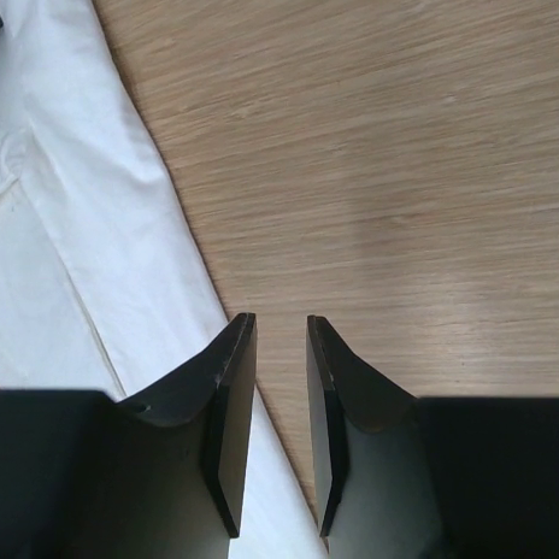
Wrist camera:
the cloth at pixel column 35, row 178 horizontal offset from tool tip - left: 16.3 cm
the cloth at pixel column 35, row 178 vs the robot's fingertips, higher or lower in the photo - higher
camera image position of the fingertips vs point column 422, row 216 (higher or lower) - lower
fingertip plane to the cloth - 16.0 cm
